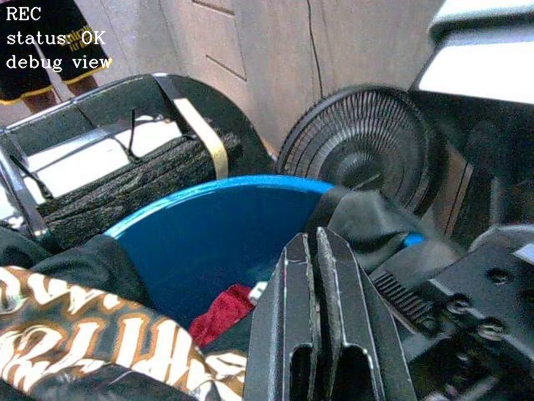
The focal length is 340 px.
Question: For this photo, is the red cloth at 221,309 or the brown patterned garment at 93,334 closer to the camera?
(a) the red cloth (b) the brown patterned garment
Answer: b

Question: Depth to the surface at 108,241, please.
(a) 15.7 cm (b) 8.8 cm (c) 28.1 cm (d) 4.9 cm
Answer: c

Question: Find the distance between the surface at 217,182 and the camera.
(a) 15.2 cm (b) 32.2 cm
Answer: b

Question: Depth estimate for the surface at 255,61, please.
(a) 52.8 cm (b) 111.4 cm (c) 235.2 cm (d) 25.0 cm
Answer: b

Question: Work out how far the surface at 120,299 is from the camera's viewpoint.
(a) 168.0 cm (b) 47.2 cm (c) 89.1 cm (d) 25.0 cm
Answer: d

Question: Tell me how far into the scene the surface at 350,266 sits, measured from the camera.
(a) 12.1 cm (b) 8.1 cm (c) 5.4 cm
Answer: b

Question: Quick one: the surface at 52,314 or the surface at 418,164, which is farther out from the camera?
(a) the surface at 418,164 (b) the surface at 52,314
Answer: a

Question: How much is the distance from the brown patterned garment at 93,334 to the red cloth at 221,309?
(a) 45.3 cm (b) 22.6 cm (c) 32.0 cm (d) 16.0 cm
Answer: d

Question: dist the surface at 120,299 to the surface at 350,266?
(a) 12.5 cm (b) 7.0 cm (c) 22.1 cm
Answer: c

